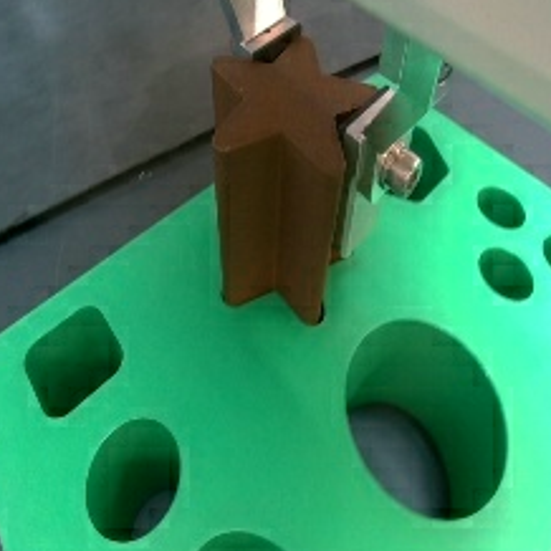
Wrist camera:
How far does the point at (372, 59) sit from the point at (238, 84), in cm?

My estimate is 26.3 centimeters.

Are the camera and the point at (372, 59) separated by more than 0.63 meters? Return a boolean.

false

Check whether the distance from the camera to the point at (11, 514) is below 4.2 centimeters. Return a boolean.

false

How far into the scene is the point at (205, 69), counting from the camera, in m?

Approximately 0.270 meters.

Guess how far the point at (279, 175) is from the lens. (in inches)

Estimated at 4.6 inches.

